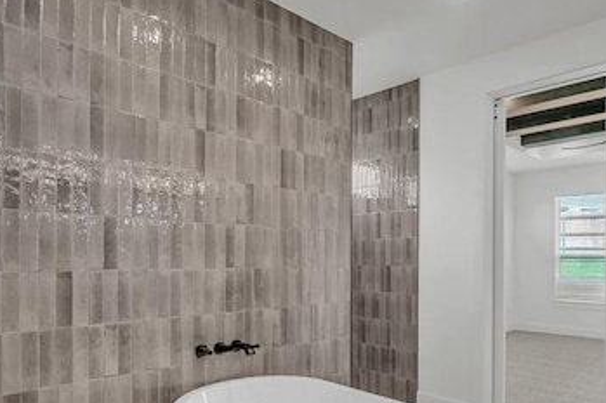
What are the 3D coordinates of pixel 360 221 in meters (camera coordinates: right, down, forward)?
(0.51, 0.18, 4.02)

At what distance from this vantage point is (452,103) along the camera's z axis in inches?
136

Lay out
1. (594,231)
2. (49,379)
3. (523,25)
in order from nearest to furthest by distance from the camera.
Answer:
(49,379), (523,25), (594,231)

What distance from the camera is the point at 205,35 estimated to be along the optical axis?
257cm

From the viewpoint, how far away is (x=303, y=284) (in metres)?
2.82

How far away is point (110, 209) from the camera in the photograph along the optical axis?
2180 mm

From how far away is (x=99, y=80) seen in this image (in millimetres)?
2226

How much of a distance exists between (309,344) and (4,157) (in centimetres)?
172

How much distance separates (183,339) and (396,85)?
2.60m

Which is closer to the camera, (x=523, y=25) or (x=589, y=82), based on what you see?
(x=523, y=25)

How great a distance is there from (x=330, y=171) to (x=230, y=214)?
78 cm

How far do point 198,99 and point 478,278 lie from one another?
2071 millimetres

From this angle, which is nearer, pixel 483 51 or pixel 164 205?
pixel 164 205

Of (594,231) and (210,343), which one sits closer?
(210,343)

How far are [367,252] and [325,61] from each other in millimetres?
1581

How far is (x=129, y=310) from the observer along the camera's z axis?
7.10 feet

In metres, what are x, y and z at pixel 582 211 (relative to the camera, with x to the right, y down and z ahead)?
(4.11, 0.12, 6.44)

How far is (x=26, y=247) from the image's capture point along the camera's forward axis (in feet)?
6.46

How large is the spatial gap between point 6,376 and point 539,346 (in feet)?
18.4

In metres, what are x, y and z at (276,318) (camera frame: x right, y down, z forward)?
(-0.13, 0.67, 2.66)

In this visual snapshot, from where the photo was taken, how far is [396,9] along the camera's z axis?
9.13 ft

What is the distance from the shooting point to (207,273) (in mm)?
2415

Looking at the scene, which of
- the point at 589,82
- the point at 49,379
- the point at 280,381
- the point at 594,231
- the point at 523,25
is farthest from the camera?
the point at 594,231
